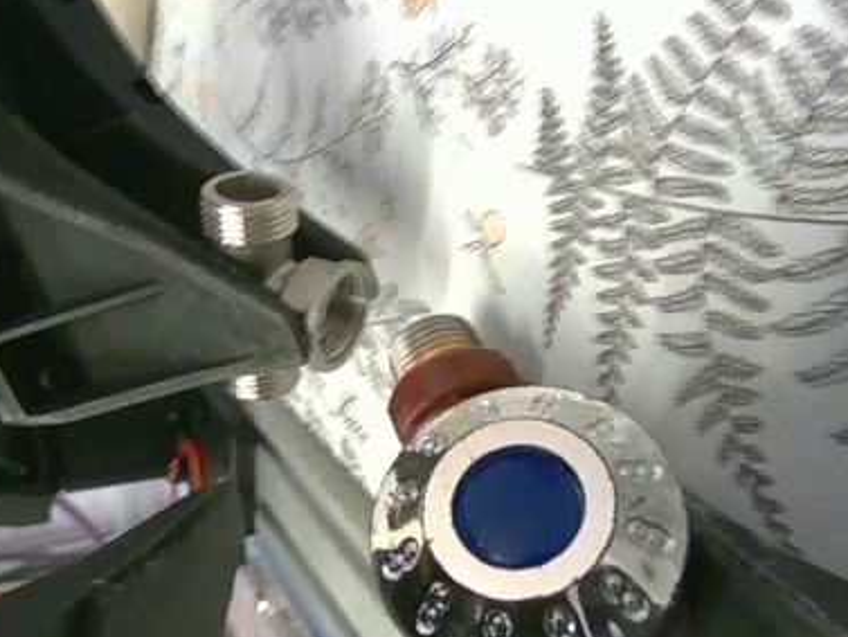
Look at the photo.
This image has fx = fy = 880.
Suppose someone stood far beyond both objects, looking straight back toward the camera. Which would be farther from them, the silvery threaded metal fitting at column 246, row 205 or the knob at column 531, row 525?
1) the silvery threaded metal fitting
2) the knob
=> 2
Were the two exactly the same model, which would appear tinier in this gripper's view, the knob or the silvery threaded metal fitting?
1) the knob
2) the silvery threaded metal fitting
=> 2
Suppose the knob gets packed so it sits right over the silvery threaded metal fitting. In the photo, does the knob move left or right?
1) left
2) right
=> 1
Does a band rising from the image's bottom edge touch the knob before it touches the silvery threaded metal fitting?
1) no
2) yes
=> 2
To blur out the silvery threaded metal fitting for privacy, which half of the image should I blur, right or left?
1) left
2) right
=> 1
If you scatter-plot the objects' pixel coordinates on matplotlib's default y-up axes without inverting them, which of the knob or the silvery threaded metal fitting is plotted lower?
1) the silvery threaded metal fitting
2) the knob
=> 1
